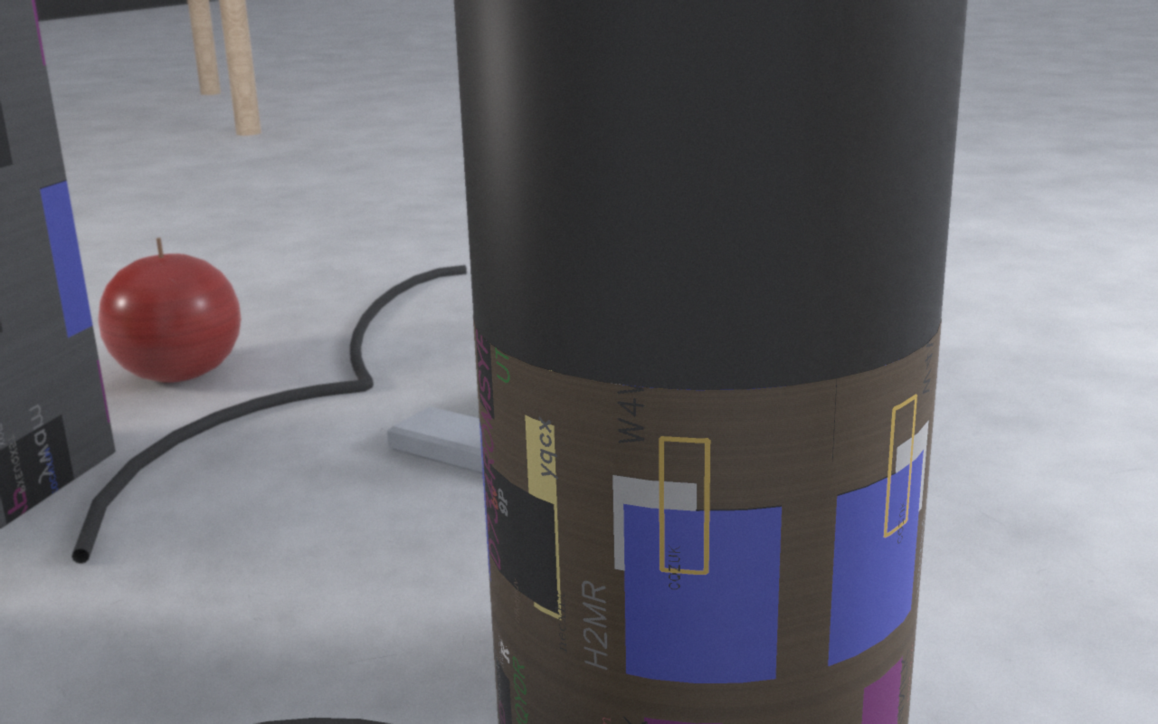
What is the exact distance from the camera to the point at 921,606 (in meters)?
0.41

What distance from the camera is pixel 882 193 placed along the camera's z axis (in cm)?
18.5

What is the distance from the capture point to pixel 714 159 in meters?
0.18

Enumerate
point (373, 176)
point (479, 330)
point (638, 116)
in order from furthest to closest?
point (373, 176)
point (479, 330)
point (638, 116)

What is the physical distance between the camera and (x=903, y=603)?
22.2 cm

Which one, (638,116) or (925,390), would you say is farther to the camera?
(925,390)

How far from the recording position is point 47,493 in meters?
0.51

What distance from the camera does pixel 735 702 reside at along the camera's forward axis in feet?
0.69

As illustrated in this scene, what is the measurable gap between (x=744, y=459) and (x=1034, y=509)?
0.32 m

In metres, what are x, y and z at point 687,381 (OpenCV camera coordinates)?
(0.017, 0.003, 0.189)

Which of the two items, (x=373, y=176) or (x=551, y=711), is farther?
(x=373, y=176)

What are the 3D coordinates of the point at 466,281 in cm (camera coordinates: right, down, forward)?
(-7.5, -5.4, 79.3)

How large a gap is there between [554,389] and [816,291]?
0.151ft

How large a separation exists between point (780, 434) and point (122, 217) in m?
0.91

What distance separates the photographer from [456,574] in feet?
1.44

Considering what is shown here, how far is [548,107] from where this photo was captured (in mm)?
183

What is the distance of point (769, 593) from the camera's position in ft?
0.66

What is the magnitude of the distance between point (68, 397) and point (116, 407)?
3.44 inches

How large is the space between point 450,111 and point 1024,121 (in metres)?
0.67

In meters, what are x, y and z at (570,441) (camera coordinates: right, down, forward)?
(-0.001, 0.013, 0.201)

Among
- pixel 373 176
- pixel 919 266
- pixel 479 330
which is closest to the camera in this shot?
pixel 919 266

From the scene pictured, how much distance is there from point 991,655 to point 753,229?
25.6 centimetres
